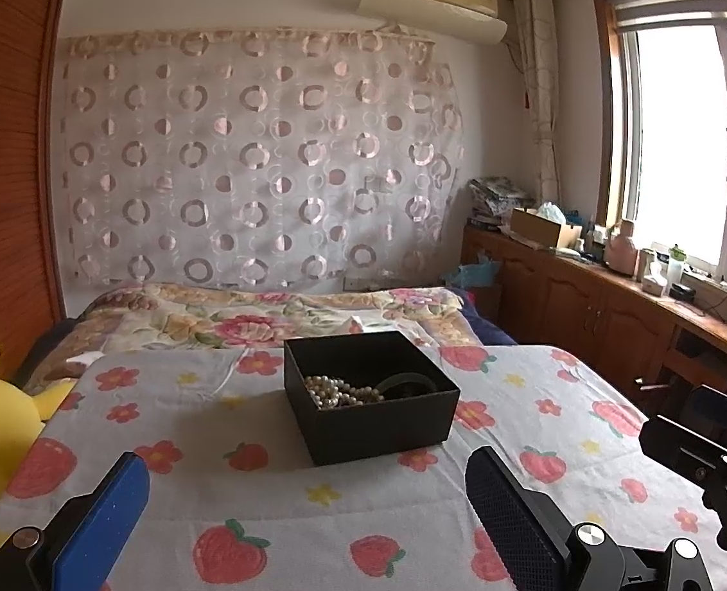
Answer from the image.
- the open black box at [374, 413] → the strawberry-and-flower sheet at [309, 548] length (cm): 11
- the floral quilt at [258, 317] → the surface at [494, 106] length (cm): 200
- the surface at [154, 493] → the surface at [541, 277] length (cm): 186
